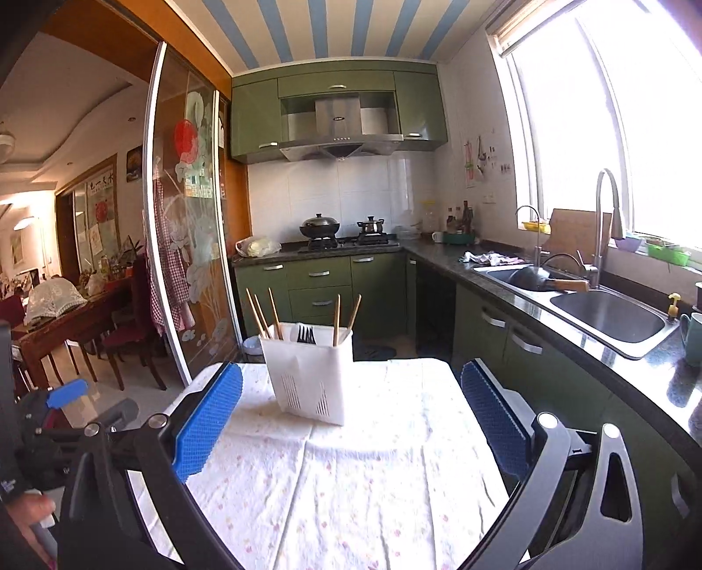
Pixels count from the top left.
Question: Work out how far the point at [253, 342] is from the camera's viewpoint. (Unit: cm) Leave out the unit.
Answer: 194.7

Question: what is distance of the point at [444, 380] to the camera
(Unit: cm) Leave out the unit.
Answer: 50.9

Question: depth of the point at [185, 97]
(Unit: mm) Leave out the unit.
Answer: 1104

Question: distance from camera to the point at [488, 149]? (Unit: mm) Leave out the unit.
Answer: 1450

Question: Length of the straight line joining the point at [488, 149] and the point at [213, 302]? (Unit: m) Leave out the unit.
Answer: 2.090

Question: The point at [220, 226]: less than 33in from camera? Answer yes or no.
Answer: no

